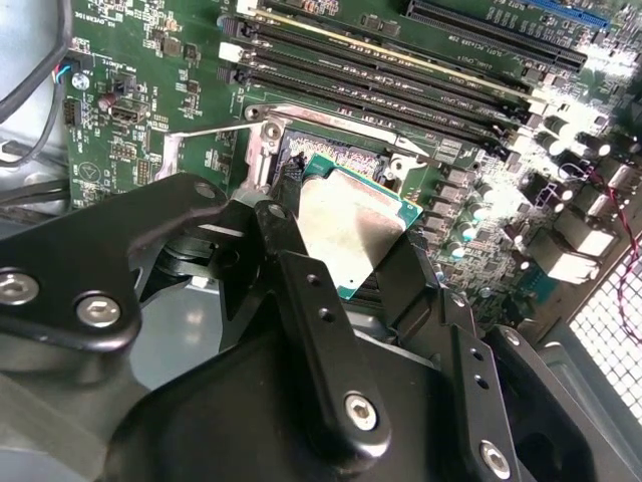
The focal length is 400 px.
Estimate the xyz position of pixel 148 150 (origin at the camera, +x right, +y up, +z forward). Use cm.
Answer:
(-9.4, 4.9, 21.8)

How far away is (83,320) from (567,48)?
0.723ft

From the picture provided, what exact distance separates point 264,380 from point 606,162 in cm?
23.1

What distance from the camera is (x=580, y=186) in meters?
0.229

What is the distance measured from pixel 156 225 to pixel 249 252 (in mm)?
31

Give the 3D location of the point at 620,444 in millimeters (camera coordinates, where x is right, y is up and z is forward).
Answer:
(142, -97, 185)

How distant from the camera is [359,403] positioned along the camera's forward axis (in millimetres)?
65

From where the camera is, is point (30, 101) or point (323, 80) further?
point (30, 101)

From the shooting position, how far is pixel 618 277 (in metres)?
0.214

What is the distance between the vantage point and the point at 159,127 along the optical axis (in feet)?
0.693

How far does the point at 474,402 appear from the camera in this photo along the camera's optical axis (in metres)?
0.078

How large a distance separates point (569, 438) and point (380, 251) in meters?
0.079

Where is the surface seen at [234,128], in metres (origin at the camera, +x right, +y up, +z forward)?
(-0.045, 0.058, 0.206)

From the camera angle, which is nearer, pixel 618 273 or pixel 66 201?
pixel 618 273

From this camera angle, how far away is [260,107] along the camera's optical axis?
0.668ft

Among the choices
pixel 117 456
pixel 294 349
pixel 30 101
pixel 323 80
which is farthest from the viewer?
pixel 30 101

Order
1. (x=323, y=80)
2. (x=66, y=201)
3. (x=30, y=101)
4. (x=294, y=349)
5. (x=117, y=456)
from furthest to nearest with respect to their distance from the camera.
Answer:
(x=66, y=201), (x=30, y=101), (x=323, y=80), (x=294, y=349), (x=117, y=456)

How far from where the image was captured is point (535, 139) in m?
0.215

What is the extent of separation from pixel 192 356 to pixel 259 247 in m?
0.140

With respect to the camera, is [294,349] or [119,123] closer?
[294,349]

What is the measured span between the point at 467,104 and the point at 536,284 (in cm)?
13.4

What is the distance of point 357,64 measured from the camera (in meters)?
0.192

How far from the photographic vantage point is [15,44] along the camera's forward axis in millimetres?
200
